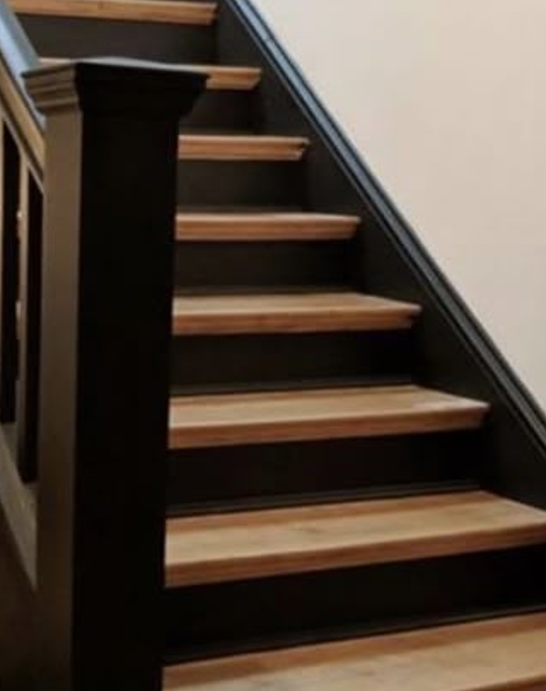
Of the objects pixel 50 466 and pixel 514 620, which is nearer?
pixel 50 466

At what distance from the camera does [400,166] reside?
3.18m

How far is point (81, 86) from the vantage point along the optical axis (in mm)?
1721

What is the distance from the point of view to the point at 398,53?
10.4 ft

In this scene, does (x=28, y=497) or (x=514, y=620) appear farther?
(x=514, y=620)

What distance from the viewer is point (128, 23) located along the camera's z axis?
360 cm

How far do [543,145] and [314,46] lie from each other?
904mm

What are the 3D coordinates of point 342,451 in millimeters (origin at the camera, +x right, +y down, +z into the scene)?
(145, 224, 2792)

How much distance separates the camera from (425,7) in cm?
308

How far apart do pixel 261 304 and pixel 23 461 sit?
1060 millimetres

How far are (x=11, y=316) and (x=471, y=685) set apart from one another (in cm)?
103

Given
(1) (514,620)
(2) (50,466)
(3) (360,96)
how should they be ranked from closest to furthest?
1. (2) (50,466)
2. (1) (514,620)
3. (3) (360,96)

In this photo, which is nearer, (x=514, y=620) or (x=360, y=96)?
(x=514, y=620)

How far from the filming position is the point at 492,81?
2892mm

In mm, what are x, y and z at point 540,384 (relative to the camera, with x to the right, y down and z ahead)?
(564, 83, 2812)

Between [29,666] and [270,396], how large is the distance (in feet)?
3.31

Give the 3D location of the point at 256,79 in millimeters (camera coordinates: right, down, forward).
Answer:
(-45, -729, 3605)

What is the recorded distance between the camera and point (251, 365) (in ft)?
9.72

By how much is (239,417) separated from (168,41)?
1.44 meters

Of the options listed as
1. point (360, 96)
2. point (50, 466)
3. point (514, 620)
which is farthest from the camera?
point (360, 96)

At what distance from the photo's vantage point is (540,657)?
2.47 m

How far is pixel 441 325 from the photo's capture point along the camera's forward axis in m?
3.06

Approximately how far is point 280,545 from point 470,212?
0.95 meters
